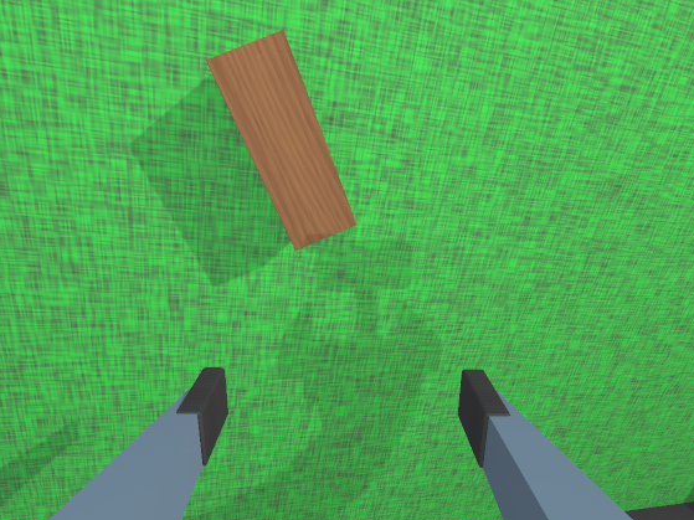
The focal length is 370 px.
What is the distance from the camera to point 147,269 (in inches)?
12.31

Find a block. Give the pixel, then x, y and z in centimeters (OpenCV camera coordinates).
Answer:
[283, 138], at (-3.9, -7.5, 22.2)

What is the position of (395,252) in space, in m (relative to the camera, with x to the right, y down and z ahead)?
(0.046, -0.009, 0.355)

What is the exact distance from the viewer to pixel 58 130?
0.256 m

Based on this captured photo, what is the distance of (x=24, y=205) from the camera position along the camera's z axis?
10.72 inches

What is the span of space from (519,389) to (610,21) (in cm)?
39.5

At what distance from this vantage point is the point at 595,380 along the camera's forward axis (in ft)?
1.630

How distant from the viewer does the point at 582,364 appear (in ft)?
1.571

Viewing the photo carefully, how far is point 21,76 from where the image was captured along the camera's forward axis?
23.9 centimetres

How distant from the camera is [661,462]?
0.614m

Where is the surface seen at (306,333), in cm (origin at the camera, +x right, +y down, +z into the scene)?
(-4.1, 7.0, 37.3)

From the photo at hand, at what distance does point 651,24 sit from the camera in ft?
1.025
